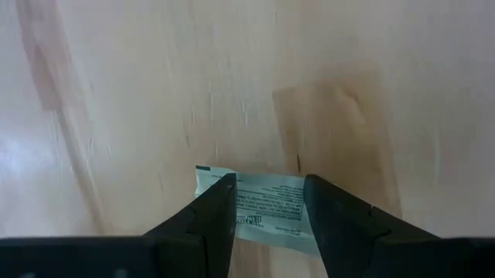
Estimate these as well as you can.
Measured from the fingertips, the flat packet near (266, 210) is 0.4 in away.
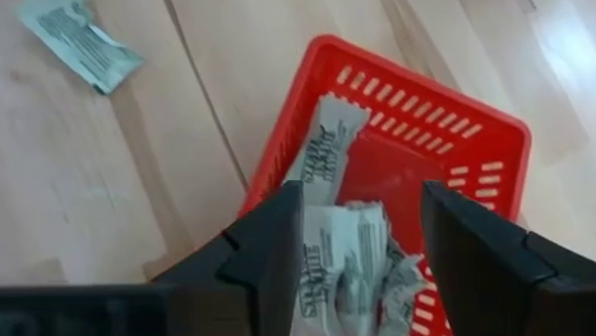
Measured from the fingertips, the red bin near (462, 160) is 5.0 in away.
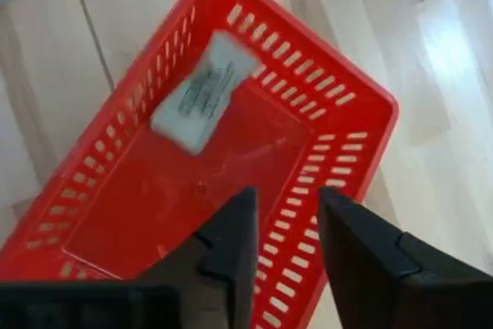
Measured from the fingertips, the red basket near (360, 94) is 3.7 in away.
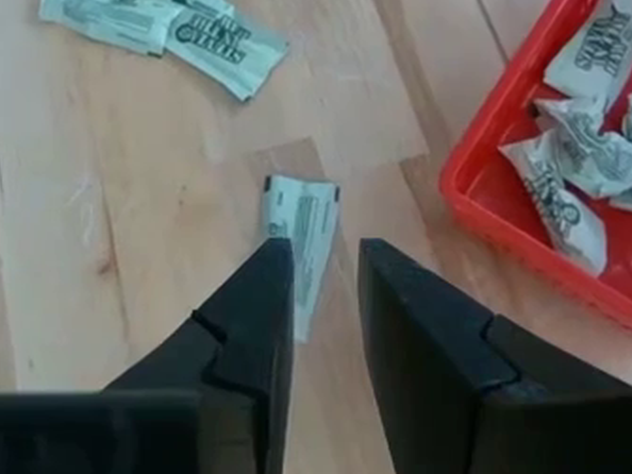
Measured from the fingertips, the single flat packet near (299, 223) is 5.1 in away.
